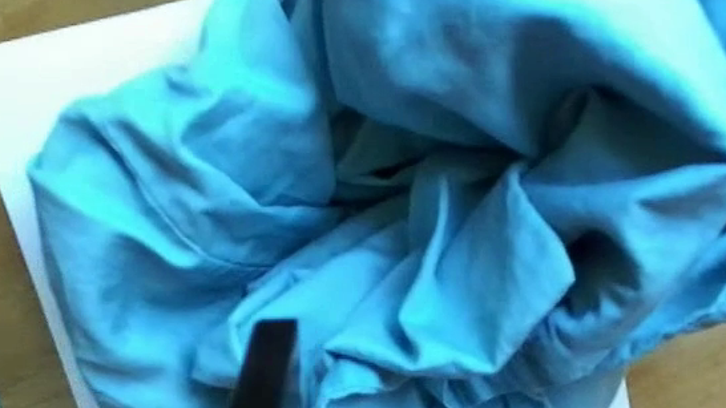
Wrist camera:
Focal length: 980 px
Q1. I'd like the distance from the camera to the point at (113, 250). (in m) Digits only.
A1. 0.306

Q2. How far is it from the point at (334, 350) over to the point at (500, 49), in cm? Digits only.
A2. 10.2

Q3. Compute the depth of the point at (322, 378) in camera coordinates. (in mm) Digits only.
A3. 299

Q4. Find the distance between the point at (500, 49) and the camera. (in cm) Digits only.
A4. 26.1

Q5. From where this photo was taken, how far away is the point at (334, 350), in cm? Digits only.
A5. 29.4

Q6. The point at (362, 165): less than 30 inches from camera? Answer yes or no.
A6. yes

